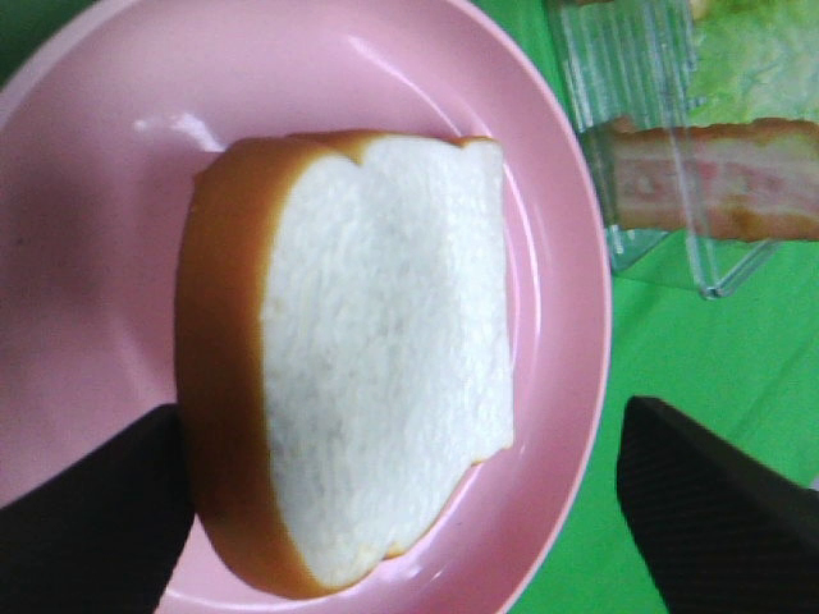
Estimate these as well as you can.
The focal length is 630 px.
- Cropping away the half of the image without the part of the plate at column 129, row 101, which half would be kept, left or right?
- Left.
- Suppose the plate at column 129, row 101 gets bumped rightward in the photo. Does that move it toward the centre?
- Yes.
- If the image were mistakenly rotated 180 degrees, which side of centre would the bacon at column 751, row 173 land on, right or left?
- Left.
